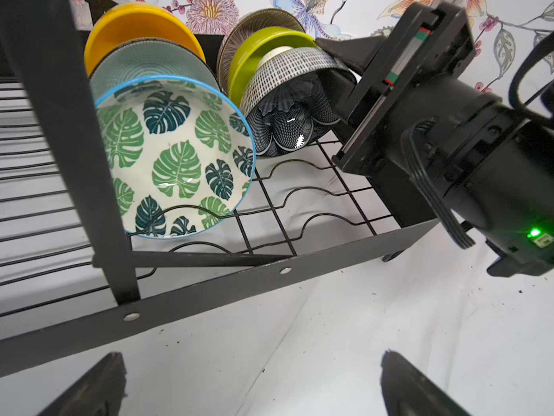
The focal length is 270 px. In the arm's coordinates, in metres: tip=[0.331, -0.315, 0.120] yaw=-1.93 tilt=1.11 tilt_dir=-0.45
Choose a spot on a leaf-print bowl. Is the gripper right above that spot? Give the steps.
Leaf-print bowl: at (176, 134)
Where the gripper would land: (220, 401)
Error right in the picture ≈ -0.053 m
Error up in the picture ≈ 0.170 m
Picture right, in the arm's axes = (cos(yaw), sin(yaw)) = (cos(-1.93), sin(-1.93)) = (-0.352, -0.936)
Picture up, in the arm's axes = (-sin(yaw), cos(yaw)) = (0.936, -0.352)
Move = error right × picture right + error up × picture up = -0.053 × (-0.352, -0.936) + 0.170 × (0.936, -0.352) = (0.178, -0.010) m
Target = tip + move = (0.331, -0.315) + (0.178, -0.010) = (0.509, -0.325) m
Length of the move = √(0.178² + (-0.010)²) = 0.178 m
Lined up (within 0.02 m)? 0.178 ≥ 0.02, so no
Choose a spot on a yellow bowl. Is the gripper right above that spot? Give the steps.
Yellow bowl: at (134, 20)
Where the gripper would land: (220, 401)
Error right in the picture ≈ -0.097 m
Error up in the picture ≈ 0.242 m
Picture right, in the arm's axes = (cos(yaw), sin(yaw)) = (cos(-1.93), sin(-1.93)) = (-0.352, -0.936)
Picture up, in the arm's axes = (-sin(yaw), cos(yaw)) = (0.936, -0.352)
Move = error right × picture right + error up × picture up = -0.097 × (-0.352, -0.936) + 0.242 × (0.936, -0.352) = (0.261, 0.006) m
Target = tip + move = (0.331, -0.315) + (0.261, 0.006) = (0.592, -0.309) m
Length of the move = √(0.261² + 0.006²) = 0.261 m
Lined up (within 0.02 m)? 0.261 ≥ 0.02, so no
